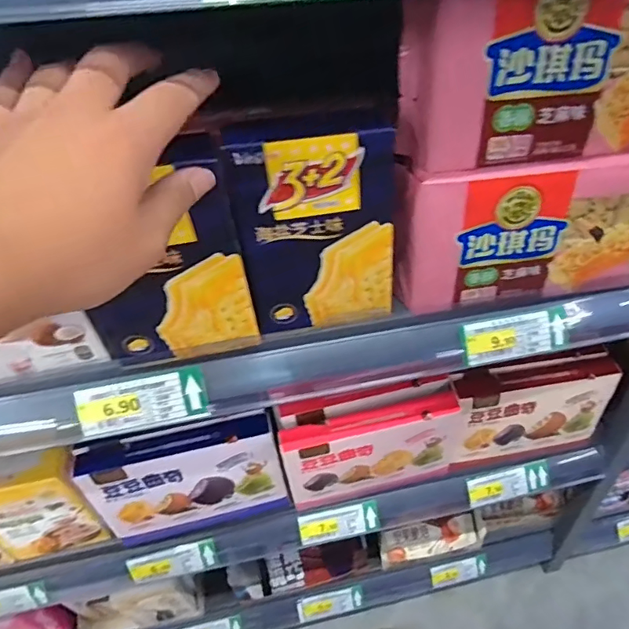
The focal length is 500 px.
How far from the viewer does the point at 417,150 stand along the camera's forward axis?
1.147 feet

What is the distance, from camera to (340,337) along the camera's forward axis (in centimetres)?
42.0

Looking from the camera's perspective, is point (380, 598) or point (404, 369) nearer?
point (404, 369)

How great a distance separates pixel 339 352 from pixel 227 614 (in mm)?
553

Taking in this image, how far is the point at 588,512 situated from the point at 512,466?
290 mm

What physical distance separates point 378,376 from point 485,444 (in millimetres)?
199

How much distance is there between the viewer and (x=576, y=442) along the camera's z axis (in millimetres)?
595

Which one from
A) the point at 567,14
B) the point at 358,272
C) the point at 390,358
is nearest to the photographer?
the point at 567,14

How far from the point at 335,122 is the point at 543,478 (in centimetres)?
50.1

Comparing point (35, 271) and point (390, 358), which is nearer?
point (35, 271)

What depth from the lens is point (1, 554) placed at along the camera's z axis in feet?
1.856

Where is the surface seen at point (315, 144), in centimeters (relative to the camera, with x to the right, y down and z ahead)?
(0.2, -10.2, 30.6)

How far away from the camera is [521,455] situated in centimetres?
59.2

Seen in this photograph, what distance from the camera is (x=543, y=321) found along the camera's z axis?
0.411 m

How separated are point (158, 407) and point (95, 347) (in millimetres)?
64

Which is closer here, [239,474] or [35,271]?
[35,271]

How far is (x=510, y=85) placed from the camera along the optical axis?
1.006 feet

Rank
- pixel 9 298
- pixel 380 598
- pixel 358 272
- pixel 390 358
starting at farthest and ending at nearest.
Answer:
pixel 380 598
pixel 390 358
pixel 358 272
pixel 9 298

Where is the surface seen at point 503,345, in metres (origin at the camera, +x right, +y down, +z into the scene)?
(0.163, 0.027, 0.412)

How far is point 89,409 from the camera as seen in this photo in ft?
1.298

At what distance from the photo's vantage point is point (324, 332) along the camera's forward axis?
413 millimetres

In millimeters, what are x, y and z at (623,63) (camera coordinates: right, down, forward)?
(201, -163, 310)

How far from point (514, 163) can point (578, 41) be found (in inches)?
3.10
